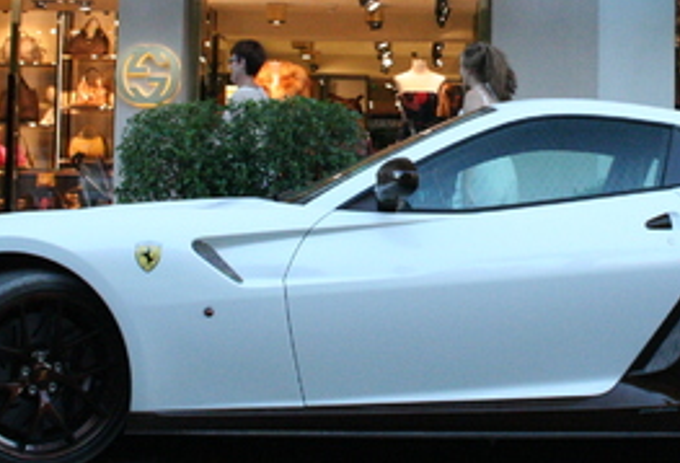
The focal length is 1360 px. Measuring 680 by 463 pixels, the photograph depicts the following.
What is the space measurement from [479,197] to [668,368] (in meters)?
0.90

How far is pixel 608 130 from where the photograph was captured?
5.04 metres

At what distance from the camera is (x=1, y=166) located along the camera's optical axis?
38.1 ft

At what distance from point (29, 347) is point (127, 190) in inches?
103

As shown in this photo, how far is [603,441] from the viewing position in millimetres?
5841

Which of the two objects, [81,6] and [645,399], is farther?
[81,6]

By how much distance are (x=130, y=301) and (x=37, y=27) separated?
22.3 ft

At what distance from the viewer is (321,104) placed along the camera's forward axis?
24.6 ft

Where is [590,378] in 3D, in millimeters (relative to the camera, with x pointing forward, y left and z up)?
(4746, -875, -514)

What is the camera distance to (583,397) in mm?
4746

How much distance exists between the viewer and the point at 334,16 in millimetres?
10405

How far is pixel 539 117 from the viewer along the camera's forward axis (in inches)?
199

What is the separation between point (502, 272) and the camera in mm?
4735

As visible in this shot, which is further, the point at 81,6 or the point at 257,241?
the point at 81,6

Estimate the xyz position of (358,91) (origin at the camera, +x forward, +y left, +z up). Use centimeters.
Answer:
(1026, -14, 105)

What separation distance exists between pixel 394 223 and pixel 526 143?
609 mm

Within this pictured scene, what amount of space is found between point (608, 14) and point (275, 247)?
572 centimetres

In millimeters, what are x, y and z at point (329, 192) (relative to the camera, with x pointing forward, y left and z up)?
(5001, 36, 143)

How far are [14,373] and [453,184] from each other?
1.70 meters

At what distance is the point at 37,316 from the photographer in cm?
501
